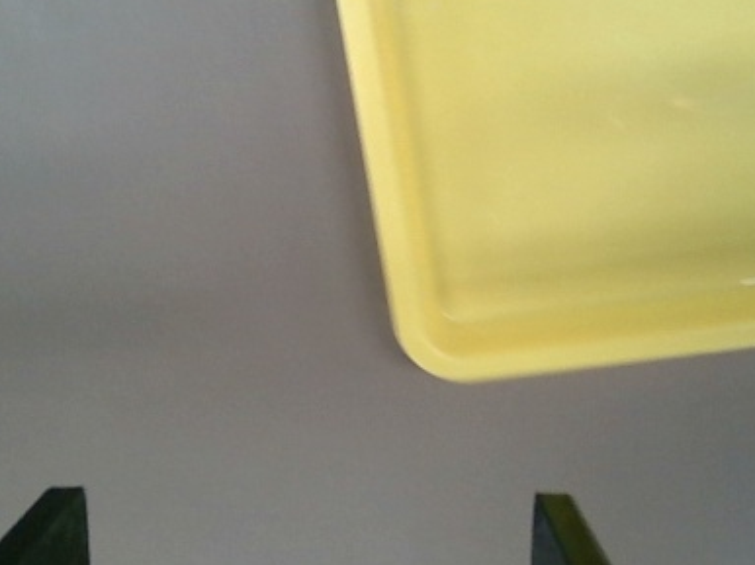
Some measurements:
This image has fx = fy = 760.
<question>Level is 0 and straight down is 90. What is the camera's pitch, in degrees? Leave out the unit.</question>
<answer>69</answer>
